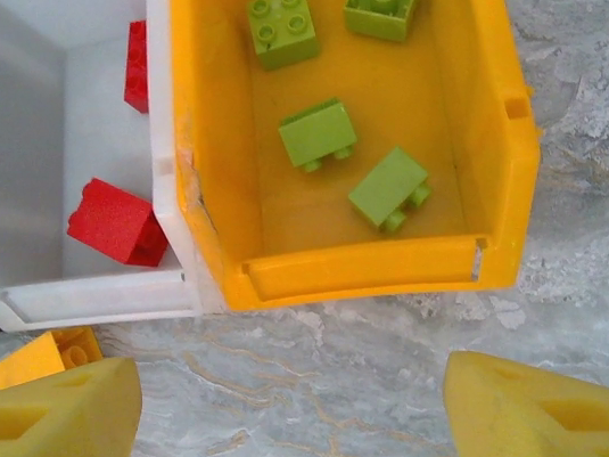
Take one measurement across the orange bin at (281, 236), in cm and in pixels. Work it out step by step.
Real span ~ 12.1 cm
Edge pixels: (175, 123), (530, 110)
Span in the image = sqrt((530 - 175)**2 + (123 - 110)**2) = 355 px
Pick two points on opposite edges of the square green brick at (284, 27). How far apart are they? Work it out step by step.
Real span ~ 3.1 cm
Edge pixels: (252, 36), (311, 20)
Span in the image = sqrt((311 - 252)**2 + (36 - 20)**2) = 61 px
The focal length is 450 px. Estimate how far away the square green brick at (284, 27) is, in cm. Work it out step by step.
Depth = focal length * real span / span in the image = 450 * 3.1 / 61 = 22.9 cm
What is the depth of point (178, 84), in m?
0.17
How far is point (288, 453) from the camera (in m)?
0.21
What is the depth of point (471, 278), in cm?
17.4
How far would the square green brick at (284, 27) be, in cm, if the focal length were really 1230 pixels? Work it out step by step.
Depth = focal length * real span / span in the image = 1230 * 3.1 / 61 = 62.5 cm
